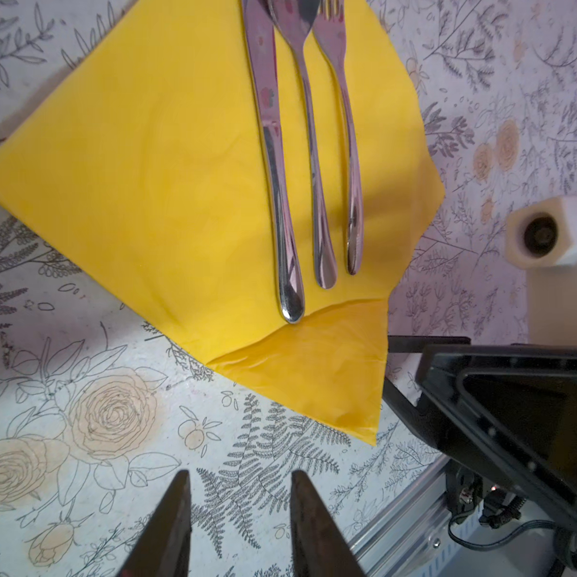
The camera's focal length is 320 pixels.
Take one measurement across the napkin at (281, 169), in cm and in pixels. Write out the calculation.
Real size ≈ 19.7 cm
Edges: (156, 327), (387, 37)
Size in pixels = sqrt((387 - 156)^2 + (327 - 37)^2) = 371 px
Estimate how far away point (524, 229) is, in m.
0.174
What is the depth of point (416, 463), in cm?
28.3
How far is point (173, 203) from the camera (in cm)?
14.0
